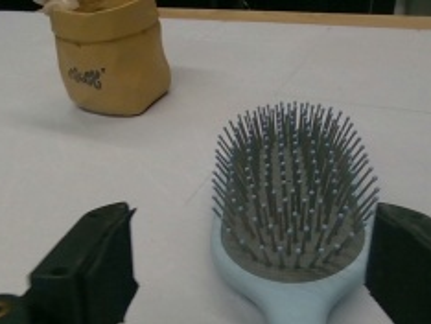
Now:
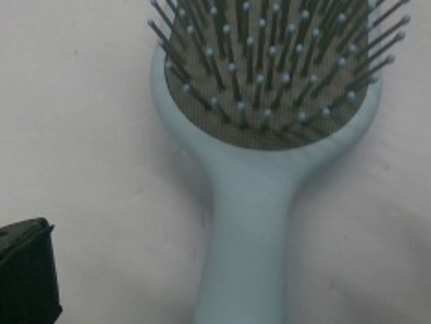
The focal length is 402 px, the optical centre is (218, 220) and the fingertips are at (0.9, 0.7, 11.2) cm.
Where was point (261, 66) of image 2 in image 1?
[289, 226]
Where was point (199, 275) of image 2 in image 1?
out of view
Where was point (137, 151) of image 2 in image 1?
[202, 301]
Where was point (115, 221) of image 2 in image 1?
out of view
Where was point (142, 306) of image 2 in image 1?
out of view
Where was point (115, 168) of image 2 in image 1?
[186, 314]
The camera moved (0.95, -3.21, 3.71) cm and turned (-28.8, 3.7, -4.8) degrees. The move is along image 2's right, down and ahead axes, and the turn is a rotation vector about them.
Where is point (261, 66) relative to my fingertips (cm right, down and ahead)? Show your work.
In image 1: (289, 226)
Lens distortion: small
Corrected for the turn = (289, 226) rotated by (28.8, -3.7, 4.8) degrees = (278, 14)
Disparity in y = 14 − 66 = -52 px
Pixels from centre = 14 − 220 = -206 px
Depth = (focal length × move down − pixels from centre × move ahead) ÷ disparity = (402 × (-3.21) − (-206) × 3.71) ÷ (-52) = (-1290.42 − (-764.26)) ÷ (-52) = -526.16 ÷ (-52) = 10.1 cm
Right of the camera = (x − centre x) × depth ÷ focal length = (261 − 218) × 10.1 ÷ 402 = 1.1 cm
Down from the camera = (y − centre y) × depth ÷ focal length = (66 − 220) × 10.1 ÷ 402 = -3.9 cm
Offset = (right, down, depth) − fingertips = (1.1, -3.9, 10.1) − (0.9, 0.7, 11.2) = (0.2, -4.6, -1.1) cm
Between the fingers? no
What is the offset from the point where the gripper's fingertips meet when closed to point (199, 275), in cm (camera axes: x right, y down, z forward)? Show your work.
In image 1: out of view, so can't triangulate
Depth ≈ 12.1 cm
Right of the camera = (x − centre x) × depth ÷ focal length = (199 − 218) × 12.1 ÷ 402 = -0.6 cm
Down from the camera = (y − centre y) × depth ÷ focal length = (275 − 220) × 12.1 ÷ 402 = 1.7 cm
Offset = (right, down, depth) − fingertips = (-0.6, 1.7, 12.1) − (0.9, 0.7, 11.2) = (-1.5, 1.0, 0.9) cm
Between the fingers? maybe
